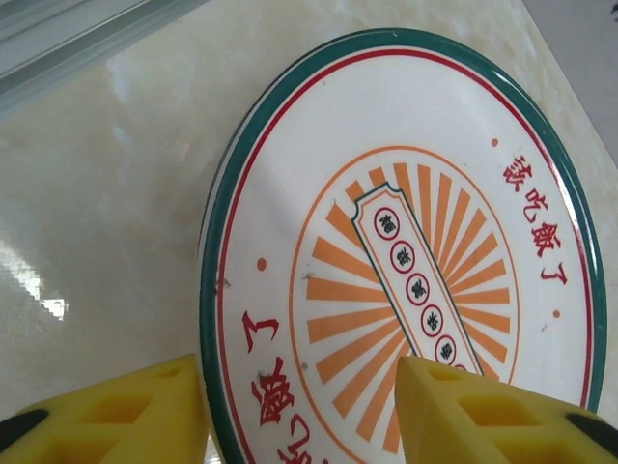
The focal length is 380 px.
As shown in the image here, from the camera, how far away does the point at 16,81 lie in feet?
0.389

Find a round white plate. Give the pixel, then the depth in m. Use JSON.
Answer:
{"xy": [415, 222], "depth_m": 0.145}

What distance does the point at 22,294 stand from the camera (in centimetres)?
11.1

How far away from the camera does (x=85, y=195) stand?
0.122 meters

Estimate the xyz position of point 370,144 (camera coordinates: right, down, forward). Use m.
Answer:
(0.024, -0.032, 0.136)

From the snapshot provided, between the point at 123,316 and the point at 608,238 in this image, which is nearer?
the point at 123,316

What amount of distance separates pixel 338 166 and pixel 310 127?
0.055ft

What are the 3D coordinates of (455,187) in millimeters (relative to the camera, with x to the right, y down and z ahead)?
(62, -20, 154)

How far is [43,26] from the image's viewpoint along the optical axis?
0.124 metres

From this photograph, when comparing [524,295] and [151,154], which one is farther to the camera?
[524,295]

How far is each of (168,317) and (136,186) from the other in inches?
1.81

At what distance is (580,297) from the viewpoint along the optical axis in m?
0.173

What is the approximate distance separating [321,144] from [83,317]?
0.305ft

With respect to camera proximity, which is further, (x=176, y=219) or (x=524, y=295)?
(x=524, y=295)

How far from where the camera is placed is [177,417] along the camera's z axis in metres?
0.069

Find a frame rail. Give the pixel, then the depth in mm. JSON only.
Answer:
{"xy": [77, 39], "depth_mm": 128}

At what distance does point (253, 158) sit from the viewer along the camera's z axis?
108 millimetres

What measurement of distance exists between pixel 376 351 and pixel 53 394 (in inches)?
4.01

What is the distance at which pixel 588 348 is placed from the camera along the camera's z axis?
0.171 meters
